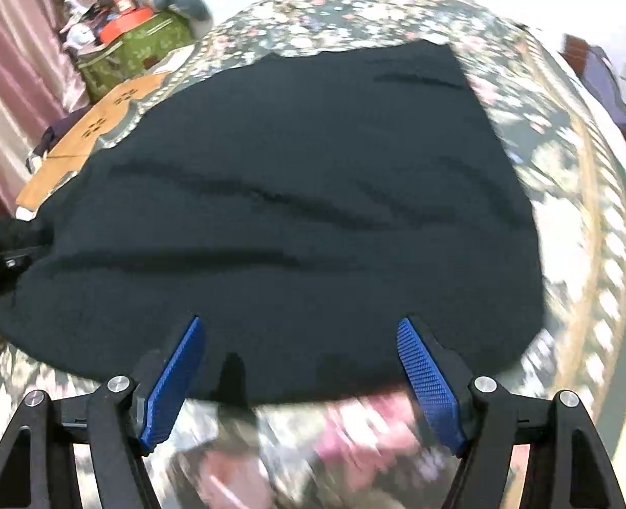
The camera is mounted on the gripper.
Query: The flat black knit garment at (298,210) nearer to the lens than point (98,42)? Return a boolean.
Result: true
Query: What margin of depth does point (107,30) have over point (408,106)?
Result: 75.0 cm
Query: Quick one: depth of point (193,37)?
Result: 135.9 cm
